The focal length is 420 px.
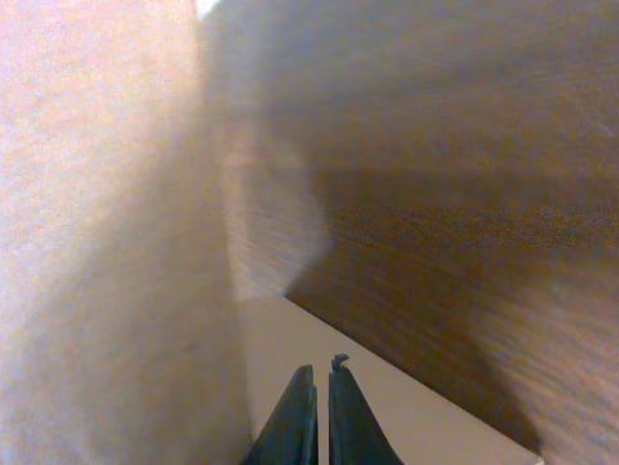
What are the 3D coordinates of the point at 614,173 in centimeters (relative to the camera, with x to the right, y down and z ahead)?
(8.6, -1.7, 11.4)

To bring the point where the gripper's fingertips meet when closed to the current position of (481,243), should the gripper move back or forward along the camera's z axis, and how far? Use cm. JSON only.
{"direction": "forward", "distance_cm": 5.8}

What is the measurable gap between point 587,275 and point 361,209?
0.11 metres

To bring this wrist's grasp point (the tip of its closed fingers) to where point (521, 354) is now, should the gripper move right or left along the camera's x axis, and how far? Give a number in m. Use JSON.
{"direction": "right", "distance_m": 0.070}

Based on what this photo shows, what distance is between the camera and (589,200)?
120mm

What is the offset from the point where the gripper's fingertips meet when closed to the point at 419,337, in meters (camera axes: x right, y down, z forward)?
(0.045, 0.012, 0.088)

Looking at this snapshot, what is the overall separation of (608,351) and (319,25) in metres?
0.21

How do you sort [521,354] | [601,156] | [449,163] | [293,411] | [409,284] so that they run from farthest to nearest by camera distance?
[409,284] > [449,163] > [521,354] > [601,156] > [293,411]

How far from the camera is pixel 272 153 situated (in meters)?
0.30

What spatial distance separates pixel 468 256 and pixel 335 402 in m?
0.10

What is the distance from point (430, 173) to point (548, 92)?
5.5 centimetres

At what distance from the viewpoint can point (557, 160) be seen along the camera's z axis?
127 mm

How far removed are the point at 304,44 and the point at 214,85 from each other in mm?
166

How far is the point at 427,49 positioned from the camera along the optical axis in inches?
6.72

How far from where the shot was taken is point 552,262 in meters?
0.13

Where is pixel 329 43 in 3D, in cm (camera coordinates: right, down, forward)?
(1.1, -10.5, 23.1)

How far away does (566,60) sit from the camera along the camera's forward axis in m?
0.12

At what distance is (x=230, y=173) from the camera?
1.215ft

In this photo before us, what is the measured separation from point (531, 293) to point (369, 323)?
0.299 ft

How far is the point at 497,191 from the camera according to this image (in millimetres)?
146

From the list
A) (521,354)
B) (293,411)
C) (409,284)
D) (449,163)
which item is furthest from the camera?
(409,284)

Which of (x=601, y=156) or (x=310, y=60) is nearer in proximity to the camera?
(x=601, y=156)

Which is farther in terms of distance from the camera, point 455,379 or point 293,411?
point 455,379

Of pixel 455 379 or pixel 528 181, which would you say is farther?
pixel 455 379

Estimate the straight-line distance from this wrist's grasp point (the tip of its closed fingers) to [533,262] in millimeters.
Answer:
86

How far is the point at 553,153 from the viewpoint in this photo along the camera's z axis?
0.13 m

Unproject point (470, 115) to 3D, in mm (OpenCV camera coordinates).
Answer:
(60, -44, 154)
